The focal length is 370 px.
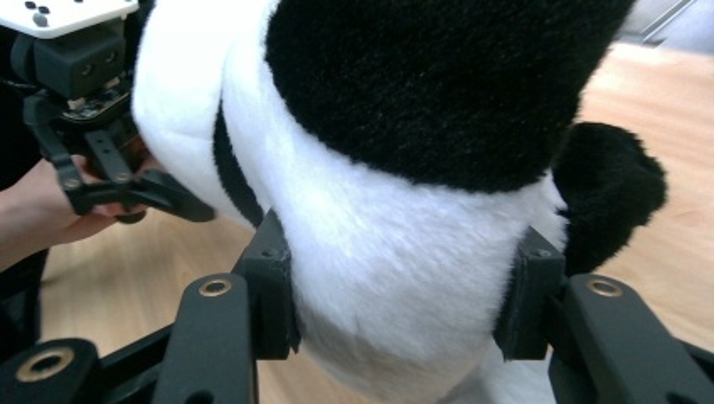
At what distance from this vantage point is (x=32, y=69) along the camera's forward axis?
0.636 feet

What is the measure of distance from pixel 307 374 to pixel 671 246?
23.6 cm

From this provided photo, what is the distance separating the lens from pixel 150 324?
0.289m

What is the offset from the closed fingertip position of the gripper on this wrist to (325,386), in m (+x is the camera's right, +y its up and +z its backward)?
(-0.027, -0.105, -0.108)

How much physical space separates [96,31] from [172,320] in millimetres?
207

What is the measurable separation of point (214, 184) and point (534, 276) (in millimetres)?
114

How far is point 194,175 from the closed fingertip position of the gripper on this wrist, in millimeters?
80

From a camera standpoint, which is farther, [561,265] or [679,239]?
[679,239]

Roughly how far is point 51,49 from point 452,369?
242mm

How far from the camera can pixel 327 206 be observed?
87mm

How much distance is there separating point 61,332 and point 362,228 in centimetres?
35.5

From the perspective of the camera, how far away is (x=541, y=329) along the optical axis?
74 mm

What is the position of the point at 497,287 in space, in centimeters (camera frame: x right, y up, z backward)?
(2.9, -1.8, -7.5)

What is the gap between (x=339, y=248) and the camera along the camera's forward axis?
0.086 meters

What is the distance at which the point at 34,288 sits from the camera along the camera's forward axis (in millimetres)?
353

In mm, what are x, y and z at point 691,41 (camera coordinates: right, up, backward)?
(1242, 595, -1352)

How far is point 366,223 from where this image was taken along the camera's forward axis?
8.3 centimetres

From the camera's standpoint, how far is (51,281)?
359 mm

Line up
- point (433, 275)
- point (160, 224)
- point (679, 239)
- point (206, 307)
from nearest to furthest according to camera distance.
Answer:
1. point (206, 307)
2. point (433, 275)
3. point (679, 239)
4. point (160, 224)

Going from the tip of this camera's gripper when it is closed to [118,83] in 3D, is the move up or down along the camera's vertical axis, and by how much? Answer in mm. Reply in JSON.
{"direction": "up", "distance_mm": 84}

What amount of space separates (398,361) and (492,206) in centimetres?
4.9

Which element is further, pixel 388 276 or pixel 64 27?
pixel 64 27

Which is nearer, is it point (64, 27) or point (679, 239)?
point (64, 27)

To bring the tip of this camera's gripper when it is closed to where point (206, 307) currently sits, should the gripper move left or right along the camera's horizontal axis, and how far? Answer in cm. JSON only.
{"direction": "left", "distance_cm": 3.4}

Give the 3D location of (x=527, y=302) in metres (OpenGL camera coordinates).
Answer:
(0.034, -0.020, -0.072)

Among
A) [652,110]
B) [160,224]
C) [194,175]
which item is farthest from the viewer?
[160,224]

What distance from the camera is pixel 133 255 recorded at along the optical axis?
0.352 metres
